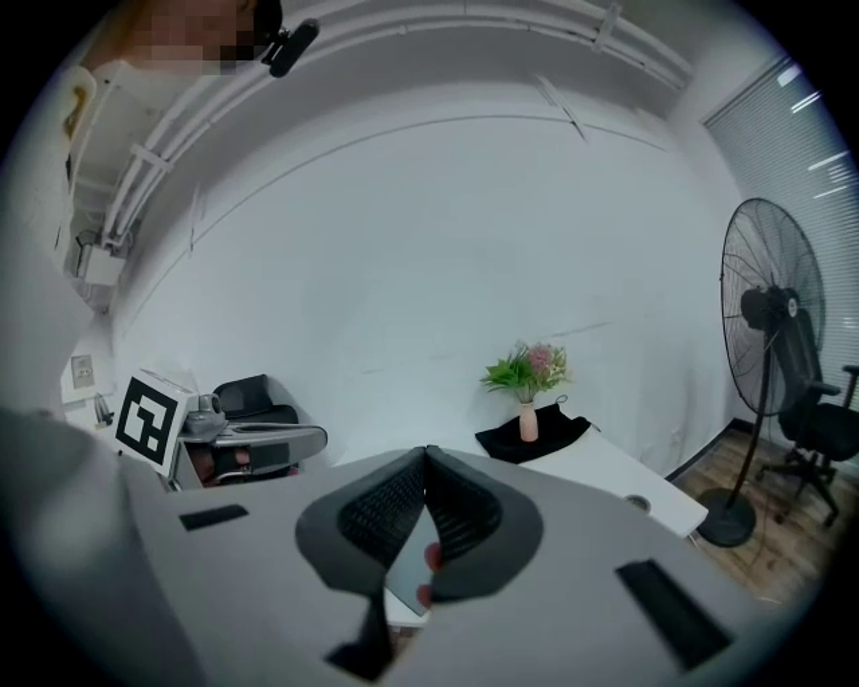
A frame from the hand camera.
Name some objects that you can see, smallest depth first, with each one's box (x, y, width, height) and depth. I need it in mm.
1. black cloth: [475, 404, 116, 60], 557 mm
2. pink flower vase: [519, 403, 19, 40], 573 mm

